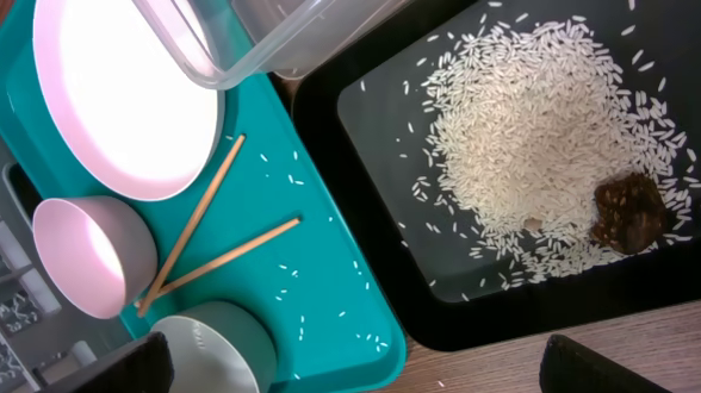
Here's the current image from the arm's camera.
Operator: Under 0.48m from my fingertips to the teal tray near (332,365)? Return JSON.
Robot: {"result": true}
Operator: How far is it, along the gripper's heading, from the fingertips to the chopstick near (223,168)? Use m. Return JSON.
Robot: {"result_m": 0.215}
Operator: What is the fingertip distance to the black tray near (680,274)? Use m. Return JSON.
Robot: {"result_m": 0.209}
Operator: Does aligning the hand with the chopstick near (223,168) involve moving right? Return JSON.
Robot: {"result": false}
